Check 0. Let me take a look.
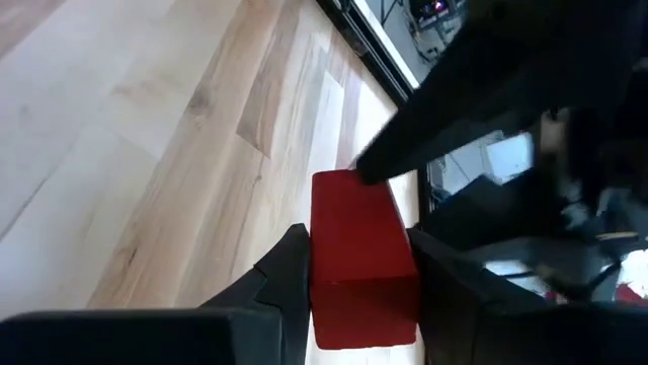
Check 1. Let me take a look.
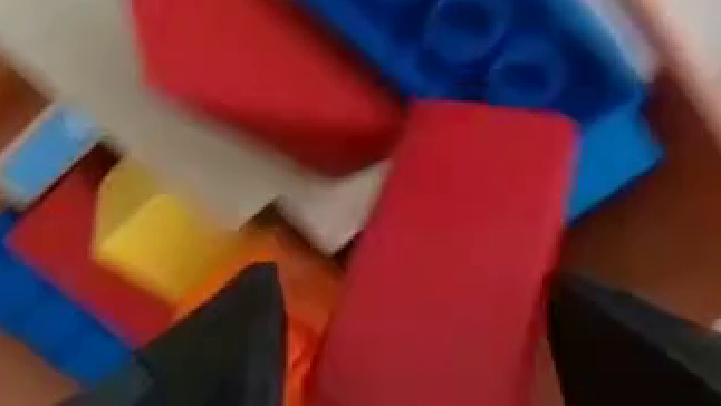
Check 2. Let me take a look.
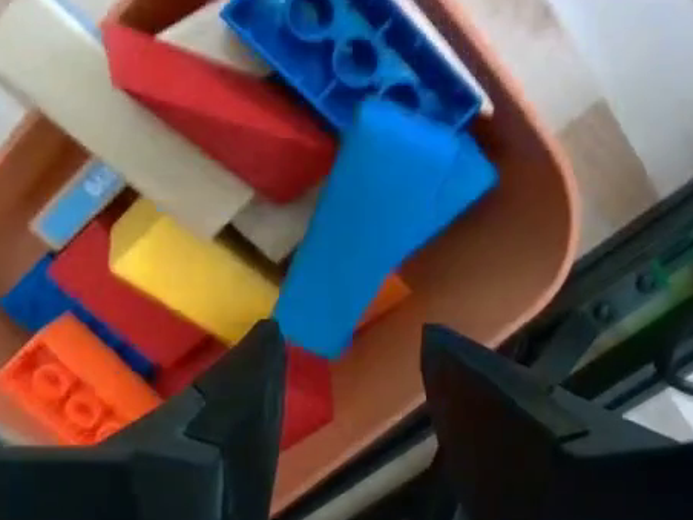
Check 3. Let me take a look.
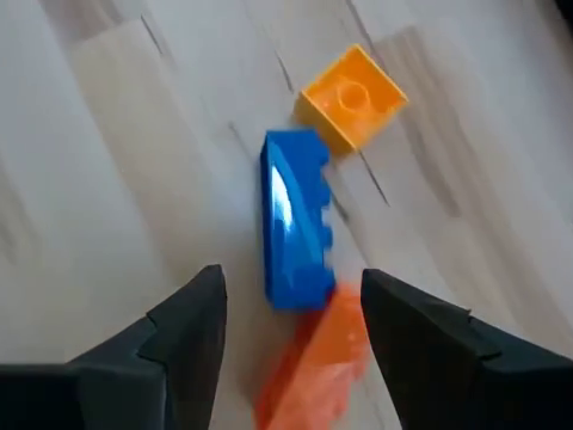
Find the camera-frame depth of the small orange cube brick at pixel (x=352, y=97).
Somewhere near 164 mm.
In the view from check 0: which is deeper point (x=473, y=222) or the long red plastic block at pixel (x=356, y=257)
That would be point (x=473, y=222).
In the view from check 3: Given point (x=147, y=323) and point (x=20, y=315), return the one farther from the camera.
Point (x=20, y=315) is farther.
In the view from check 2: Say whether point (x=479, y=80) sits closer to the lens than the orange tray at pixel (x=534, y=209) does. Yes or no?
Yes
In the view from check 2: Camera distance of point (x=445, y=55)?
It's about 124 mm away.
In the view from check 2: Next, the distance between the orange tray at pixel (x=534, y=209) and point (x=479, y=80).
The distance is about 44 mm.
